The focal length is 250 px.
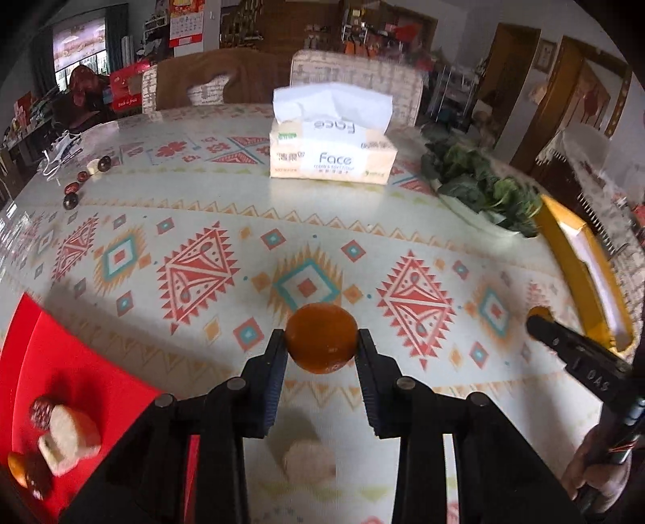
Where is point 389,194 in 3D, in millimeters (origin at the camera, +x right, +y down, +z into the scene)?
(78, -90, 270)

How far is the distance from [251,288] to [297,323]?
3.32 inches

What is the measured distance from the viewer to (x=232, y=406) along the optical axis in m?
0.07

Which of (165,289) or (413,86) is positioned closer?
(165,289)

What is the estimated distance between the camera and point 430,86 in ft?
8.51

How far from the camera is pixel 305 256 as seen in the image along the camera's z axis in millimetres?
201

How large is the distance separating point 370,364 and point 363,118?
0.25 metres

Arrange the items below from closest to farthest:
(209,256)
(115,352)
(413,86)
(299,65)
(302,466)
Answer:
1. (302,466)
2. (115,352)
3. (209,256)
4. (299,65)
5. (413,86)

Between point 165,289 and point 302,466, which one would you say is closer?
point 302,466

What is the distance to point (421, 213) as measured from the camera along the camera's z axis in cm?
25.7

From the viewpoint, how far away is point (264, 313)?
167mm

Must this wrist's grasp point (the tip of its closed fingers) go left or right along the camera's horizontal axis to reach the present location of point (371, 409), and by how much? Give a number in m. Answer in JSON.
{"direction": "right", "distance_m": 0.018}

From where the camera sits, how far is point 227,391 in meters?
0.07

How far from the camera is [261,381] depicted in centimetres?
7.9

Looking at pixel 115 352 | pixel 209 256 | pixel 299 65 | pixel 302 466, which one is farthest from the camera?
pixel 299 65

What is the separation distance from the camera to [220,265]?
18.5 cm

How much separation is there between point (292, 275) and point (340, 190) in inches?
4.85

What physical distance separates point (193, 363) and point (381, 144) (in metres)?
0.26

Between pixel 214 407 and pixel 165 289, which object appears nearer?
pixel 214 407

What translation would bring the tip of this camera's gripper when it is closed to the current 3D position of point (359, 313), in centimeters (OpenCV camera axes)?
(2.8, -0.4, 4.6)

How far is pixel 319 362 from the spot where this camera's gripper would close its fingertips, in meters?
0.03

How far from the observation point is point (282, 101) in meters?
0.21

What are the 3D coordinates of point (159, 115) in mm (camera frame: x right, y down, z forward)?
(-369, -357, 390)

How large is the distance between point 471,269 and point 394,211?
10.2 centimetres

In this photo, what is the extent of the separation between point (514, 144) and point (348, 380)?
3.01 metres

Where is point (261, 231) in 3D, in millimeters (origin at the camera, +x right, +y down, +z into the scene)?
(-52, -35, 211)

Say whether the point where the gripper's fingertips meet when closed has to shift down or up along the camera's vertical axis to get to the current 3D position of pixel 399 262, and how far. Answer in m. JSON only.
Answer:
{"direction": "up", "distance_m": 0.043}
